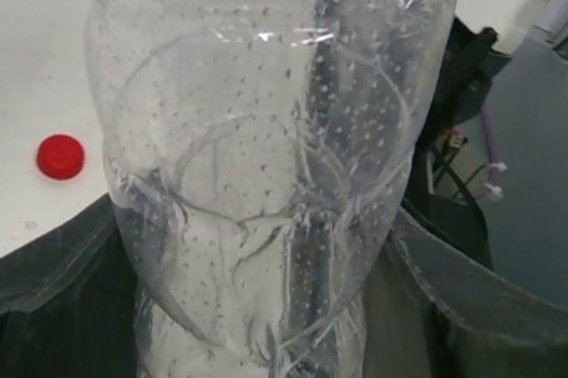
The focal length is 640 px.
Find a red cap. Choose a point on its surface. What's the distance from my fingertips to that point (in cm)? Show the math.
Where the fingertips would meet: at (254, 186), depth: about 14.9 cm
Red cap: at (61, 151), depth: about 44.2 cm
Forward = object depth - fingertip depth = 44.2 - 14.9 = 29.3 cm
Right of the fingertips: about -14.4 cm
Down from the fingertips: about 0.9 cm
Straight-line distance = sqrt(forward^2 + right^2 + down^2) = sqrt(29.3^2 + (-14.4)^2 + 0.9^2) = 32.7 cm
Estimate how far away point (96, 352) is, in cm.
9.2
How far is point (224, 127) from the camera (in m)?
0.085
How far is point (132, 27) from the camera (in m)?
0.085
